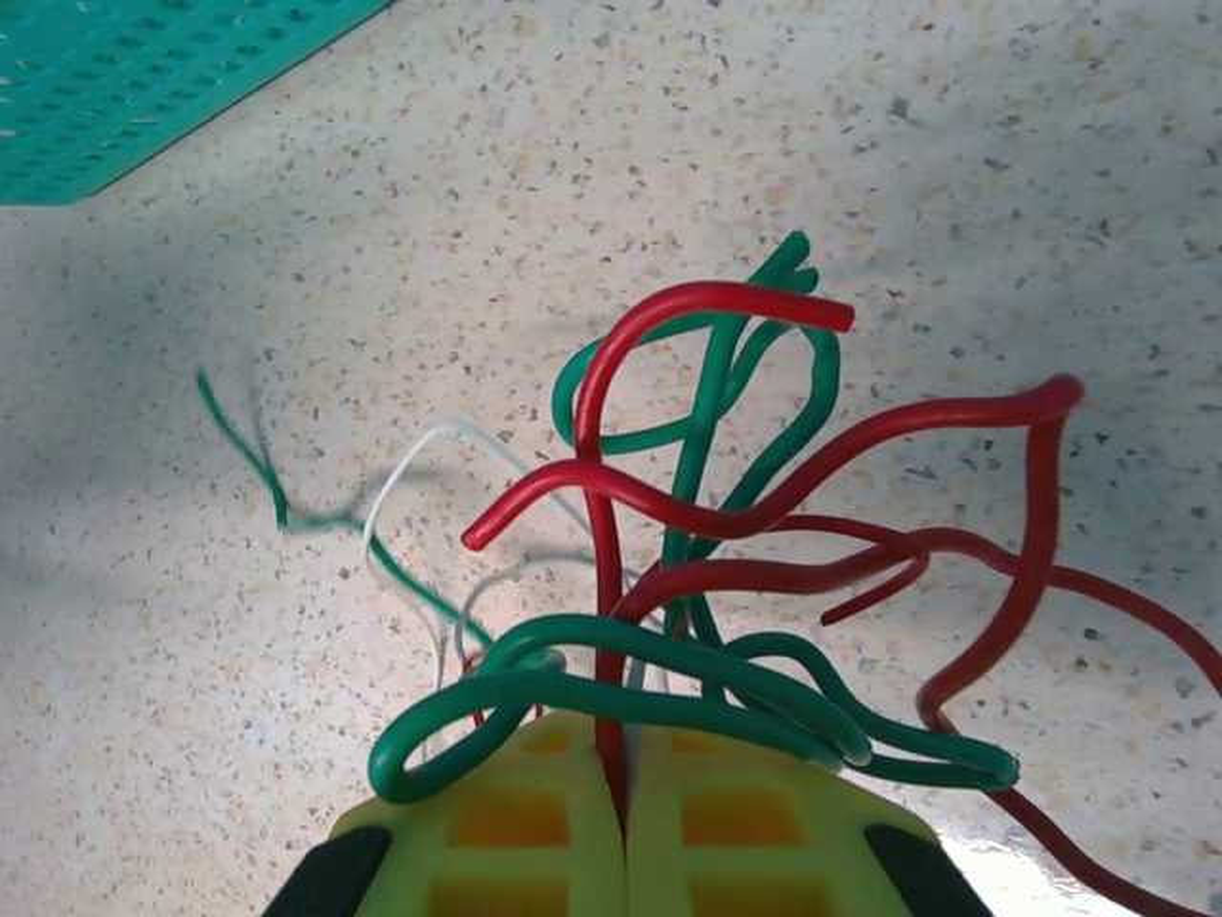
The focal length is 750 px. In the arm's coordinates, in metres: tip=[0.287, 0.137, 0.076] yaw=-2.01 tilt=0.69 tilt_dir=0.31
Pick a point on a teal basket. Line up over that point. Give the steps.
Teal basket: at (107, 81)
Going straight down, the gripper lands at: (786, 645)
Error right in the image ≈ -0.170 m
Error up in the image ≈ 0.142 m
Image right, in the arm's axes = (cos(yaw), sin(yaw)) = (cos(-2.01), sin(-2.01)) = (-0.425, -0.905)
Image up, in the arm's axes = (-sin(yaw), cos(yaw)) = (0.905, -0.425)
Move = error right × image right + error up × image up = -0.170 × (-0.425, -0.905) + 0.142 × (0.905, -0.425) = (0.201, 0.094) m
Target = tip + move = (0.287, 0.137) + (0.201, 0.094) = (0.488, 0.231) m
Length of the move = √(0.201² + 0.094²) = 0.222 m
Lined up already (within 0.02 m)? 0.222 ≥ 0.02, so no
